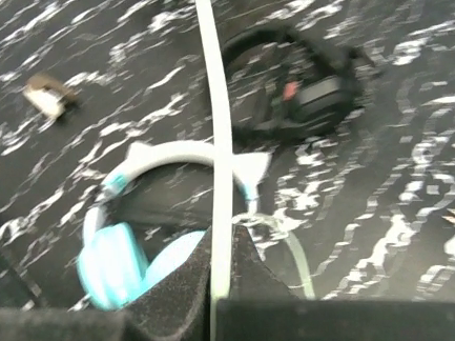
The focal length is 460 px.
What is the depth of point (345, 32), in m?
0.616
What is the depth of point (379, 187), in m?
0.506
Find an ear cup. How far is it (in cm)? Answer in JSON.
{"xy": [110, 261], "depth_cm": 41.9}
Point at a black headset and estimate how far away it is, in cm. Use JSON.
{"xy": [300, 113], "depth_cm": 49.4}
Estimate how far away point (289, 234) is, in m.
0.492
